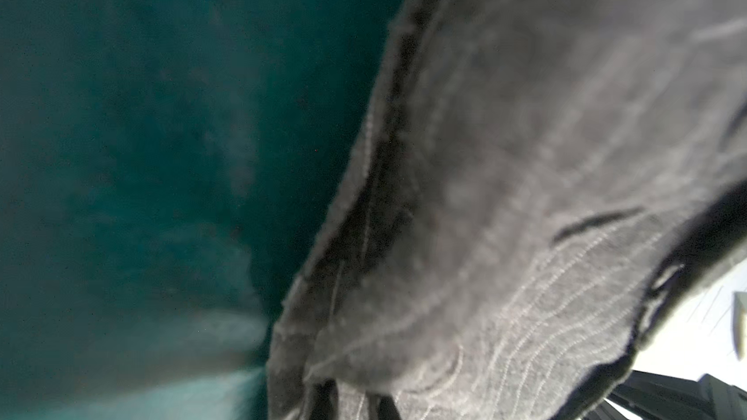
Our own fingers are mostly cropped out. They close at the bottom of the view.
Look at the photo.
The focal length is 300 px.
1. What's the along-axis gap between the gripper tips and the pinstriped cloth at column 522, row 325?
0.007 metres
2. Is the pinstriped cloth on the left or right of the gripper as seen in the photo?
right
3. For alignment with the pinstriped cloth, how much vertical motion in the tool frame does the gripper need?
up: 0.023 metres
